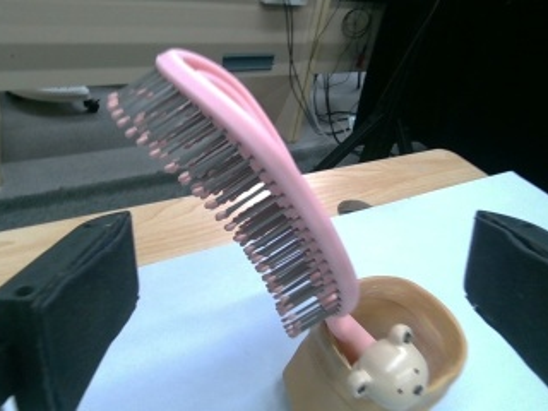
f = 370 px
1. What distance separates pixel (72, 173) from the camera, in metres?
1.323 metres from the camera.
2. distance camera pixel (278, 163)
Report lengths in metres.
0.101 metres from the camera.
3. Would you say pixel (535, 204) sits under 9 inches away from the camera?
no
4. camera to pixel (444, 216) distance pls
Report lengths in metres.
I'd estimate 0.411 metres.
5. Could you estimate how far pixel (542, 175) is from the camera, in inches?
I'd say 41.7 inches.
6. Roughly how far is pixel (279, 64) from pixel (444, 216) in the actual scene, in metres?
That's roughly 1.217 metres.
